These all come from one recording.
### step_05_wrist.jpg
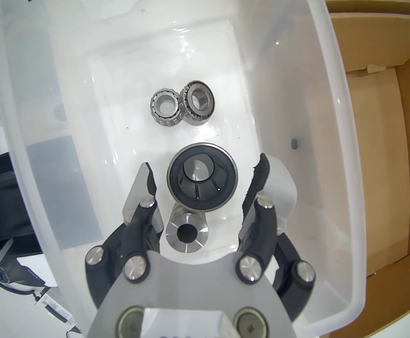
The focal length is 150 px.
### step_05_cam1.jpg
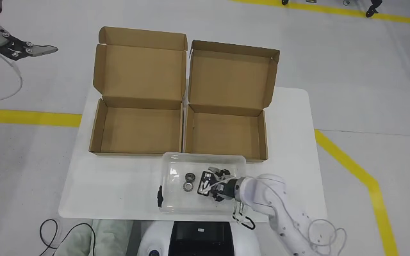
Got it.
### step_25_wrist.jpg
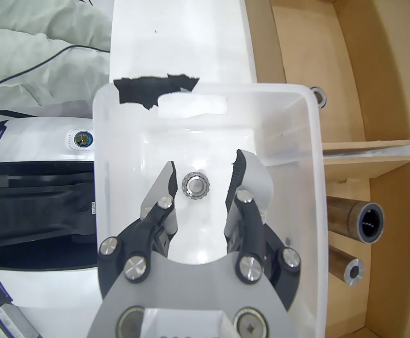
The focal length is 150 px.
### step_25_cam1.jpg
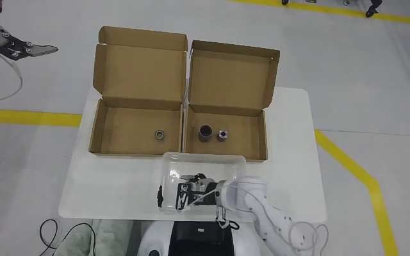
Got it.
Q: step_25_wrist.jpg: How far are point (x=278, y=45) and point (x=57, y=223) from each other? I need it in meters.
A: 0.70 m
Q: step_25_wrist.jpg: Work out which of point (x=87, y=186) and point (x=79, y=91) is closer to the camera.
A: Point (x=79, y=91)
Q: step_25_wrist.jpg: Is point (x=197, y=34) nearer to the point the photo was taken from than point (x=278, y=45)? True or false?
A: False
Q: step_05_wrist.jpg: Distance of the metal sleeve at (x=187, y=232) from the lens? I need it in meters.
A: 0.13 m
